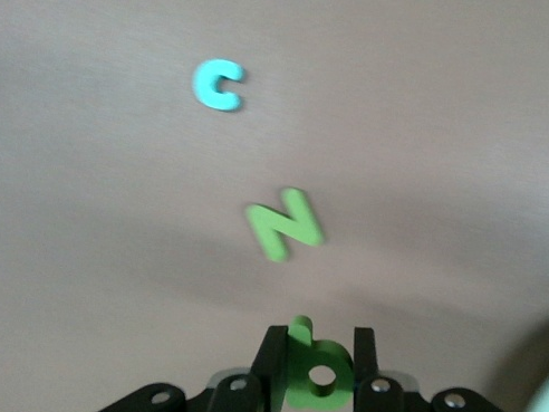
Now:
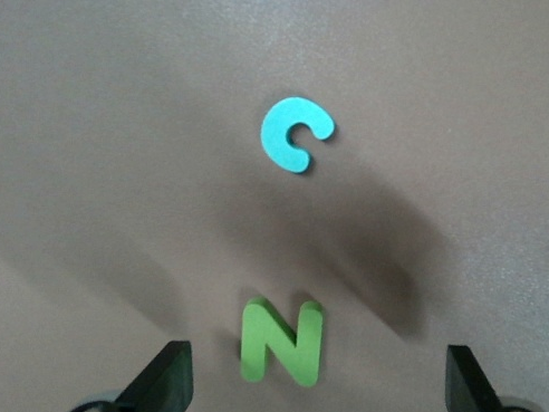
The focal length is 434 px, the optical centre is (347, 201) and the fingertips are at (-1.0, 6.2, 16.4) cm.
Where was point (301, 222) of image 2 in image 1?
[254, 141]
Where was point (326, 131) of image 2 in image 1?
[238, 74]
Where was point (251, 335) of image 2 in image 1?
[260, 228]
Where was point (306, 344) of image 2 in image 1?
[301, 216]
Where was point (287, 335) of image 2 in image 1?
[284, 216]
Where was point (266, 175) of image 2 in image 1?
[215, 122]
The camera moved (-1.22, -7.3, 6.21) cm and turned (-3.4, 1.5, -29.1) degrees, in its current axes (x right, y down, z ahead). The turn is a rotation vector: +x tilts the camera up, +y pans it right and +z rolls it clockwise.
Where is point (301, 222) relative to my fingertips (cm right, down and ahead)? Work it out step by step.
In image 1: (254, 141)
Lens distortion: small
With the camera's turn undone = (254, 141) rotated by (3.4, -1.5, 29.1) degrees = (289, 74)
Parallax in y = 74 - 222 = -148 px
Pixels from centre = 74 - 201 = -127 px
Depth = (focal length * move down - pixels from centre * move ahead) / parallax = (434 * (-7.3) - (-127) * 6.21) / (-148) = (-3168.2 - (-788.67)) / (-148) = -2379.53 / (-148) = 16.1 cm
Right of the camera = (x - centre x) * depth / focal length = (301 - 347) * 16.1 / 434 = -1.7 cm
Down from the camera = (y - centre y) * depth / focal length = (222 - 201) * 16.1 / 434 = 0.8 cm
Offset = (right, down, depth) - fingertips = (-1.7, 0.8, 16.1) - (-1.0, 6.2, 16.4) = (-0.7, -5.4, -0.3) cm
Between the fingers? no
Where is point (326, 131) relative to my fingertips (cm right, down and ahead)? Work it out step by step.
In image 1: (238, 74)
Lens distortion: small
With the camera's turn undone = (238, 74) rotated by (3.4, -1.5, 29.1) degrees = (308, 5)
Parallax in y = 5 - 131 = -126 px
Pixels from centre = 5 - 201 = -196 px
Depth = (focal length * move down - pixels from centre * move ahead) / parallax = (434 * (-7.3) - (-196) * 6.21) / (-126) = (-3168.2 - (-1217.16)) / (-126) = -1951.04 / (-126) = 15.5 cm
Right of the camera = (x - centre x) * depth / focal length = (326 - 347) * 15.5 / 434 = -0.8 cm
Down from the camera = (y - centre y) * depth / focal length = (131 - 201) * 15.5 / 434 = -2.5 cm
Offset = (right, down, depth) - fingertips = (-0.8, -2.5, 15.5) - (-1.0, 6.2, 16.4) = (0.2, -8.7, -0.9) cm
Between the fingers? no
